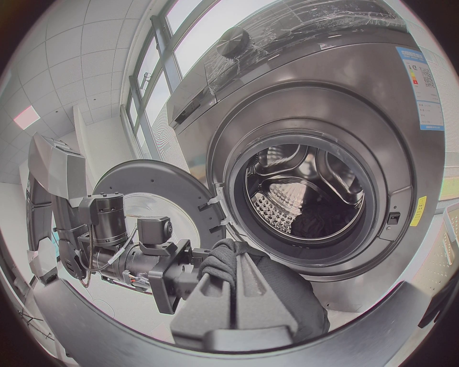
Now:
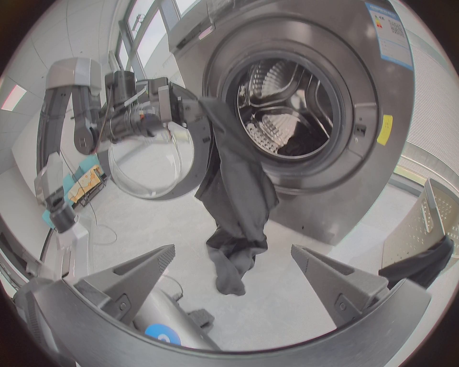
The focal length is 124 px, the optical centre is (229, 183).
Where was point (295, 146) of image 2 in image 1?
[312, 221]
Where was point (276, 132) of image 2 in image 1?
[287, 201]
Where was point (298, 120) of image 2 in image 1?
[308, 185]
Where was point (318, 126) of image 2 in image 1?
[330, 191]
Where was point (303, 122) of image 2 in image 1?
[313, 187]
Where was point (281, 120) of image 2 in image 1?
[290, 189]
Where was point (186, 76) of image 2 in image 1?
[188, 157]
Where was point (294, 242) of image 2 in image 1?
hidden
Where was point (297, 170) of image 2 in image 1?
[322, 261]
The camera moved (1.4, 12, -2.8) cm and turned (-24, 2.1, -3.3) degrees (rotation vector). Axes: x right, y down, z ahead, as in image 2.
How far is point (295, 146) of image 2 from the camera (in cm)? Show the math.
In image 1: (312, 221)
Lens distortion: too large to triangulate
Depth by eye ≈ 41.6 cm
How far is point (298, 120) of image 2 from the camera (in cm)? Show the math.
In image 1: (308, 185)
Lens distortion: too large to triangulate
Depth by eye ≈ 45.8 cm
